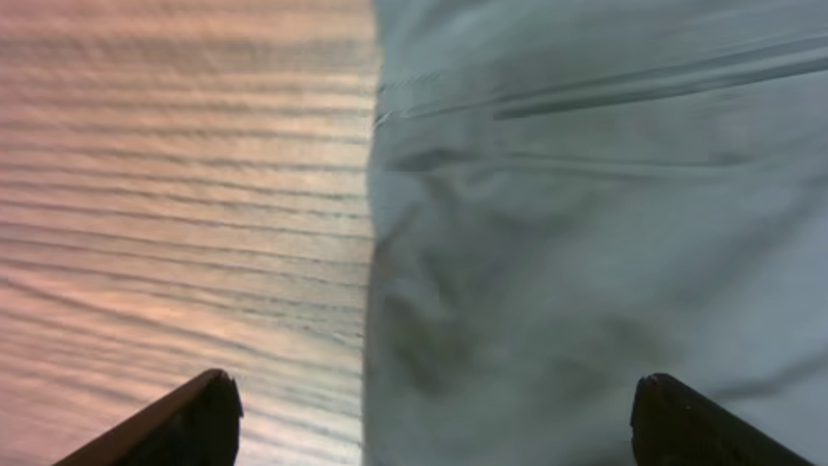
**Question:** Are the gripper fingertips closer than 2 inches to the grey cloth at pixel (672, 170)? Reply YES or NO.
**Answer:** NO

